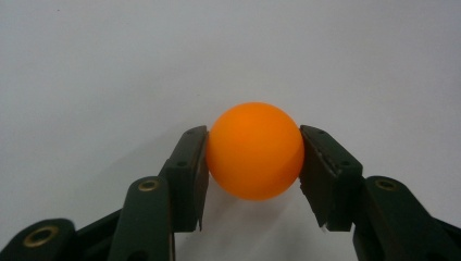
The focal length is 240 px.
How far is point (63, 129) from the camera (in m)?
0.13
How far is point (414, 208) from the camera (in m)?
0.06
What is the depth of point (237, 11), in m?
0.21
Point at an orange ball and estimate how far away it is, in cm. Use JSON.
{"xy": [254, 145], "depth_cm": 7.0}
